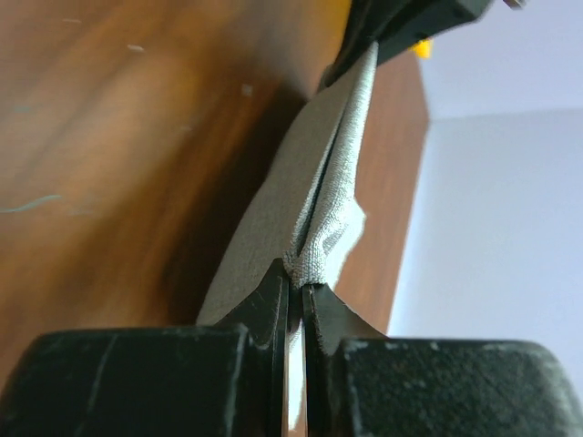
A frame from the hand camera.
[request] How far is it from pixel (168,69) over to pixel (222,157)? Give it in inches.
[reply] 2.4 in
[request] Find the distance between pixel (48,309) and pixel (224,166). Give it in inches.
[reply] 5.0 in
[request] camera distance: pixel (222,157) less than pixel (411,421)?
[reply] no
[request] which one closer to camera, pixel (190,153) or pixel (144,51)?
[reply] pixel (144,51)
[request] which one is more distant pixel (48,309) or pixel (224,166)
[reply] pixel (224,166)
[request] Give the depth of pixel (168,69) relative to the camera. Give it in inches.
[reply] 7.5 in
